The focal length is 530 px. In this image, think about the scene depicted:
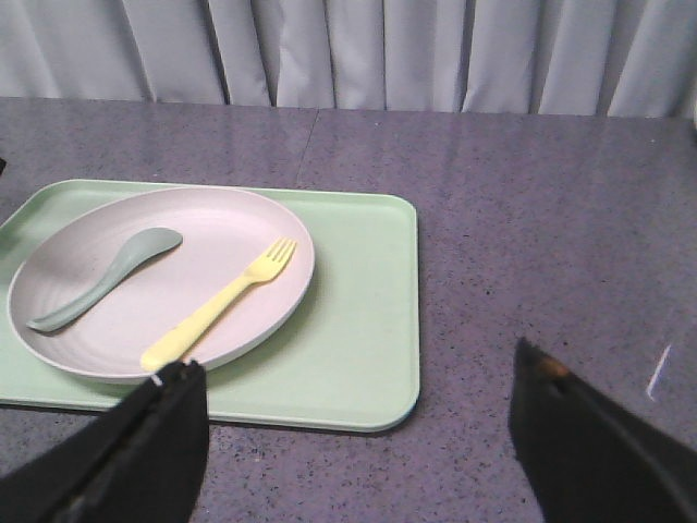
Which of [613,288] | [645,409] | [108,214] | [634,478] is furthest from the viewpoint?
[108,214]

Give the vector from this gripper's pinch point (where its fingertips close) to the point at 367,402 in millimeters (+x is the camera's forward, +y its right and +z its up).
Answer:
(235, 12, -69)

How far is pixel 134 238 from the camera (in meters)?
0.46

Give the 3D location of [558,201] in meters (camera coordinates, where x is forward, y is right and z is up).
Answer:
(0.546, 0.216, 0.049)

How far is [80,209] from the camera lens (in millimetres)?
537

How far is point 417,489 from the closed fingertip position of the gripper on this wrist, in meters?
0.22

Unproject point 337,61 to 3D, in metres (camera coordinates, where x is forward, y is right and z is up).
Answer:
(0.712, -0.011, 0.248)

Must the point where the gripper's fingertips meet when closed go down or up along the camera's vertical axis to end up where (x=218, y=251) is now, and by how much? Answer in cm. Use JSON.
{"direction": "up", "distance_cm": 3.0}

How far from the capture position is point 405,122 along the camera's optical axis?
70.0cm

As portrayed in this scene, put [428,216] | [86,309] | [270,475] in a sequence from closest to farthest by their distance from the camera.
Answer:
[270,475], [86,309], [428,216]

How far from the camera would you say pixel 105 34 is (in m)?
0.71

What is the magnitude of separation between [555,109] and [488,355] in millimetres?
446

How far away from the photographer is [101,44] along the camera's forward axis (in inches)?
28.37

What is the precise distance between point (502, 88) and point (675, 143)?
0.700 feet

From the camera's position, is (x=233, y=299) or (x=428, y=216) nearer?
(x=233, y=299)

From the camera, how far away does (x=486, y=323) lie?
411 mm

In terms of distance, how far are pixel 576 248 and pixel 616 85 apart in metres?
0.32

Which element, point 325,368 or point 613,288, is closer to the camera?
point 325,368

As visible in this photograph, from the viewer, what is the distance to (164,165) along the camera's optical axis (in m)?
0.62

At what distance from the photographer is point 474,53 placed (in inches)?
26.81

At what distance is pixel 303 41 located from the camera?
0.69m

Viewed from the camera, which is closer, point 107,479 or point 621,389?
point 107,479

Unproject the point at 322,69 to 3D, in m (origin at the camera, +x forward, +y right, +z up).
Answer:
(0.717, -0.029, 0.239)

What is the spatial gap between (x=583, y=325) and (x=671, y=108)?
1.452ft

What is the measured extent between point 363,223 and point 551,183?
0.709ft

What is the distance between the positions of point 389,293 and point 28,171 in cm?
44.2

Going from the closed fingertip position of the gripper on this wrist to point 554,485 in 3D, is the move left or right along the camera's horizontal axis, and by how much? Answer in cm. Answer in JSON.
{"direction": "right", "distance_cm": 3.4}
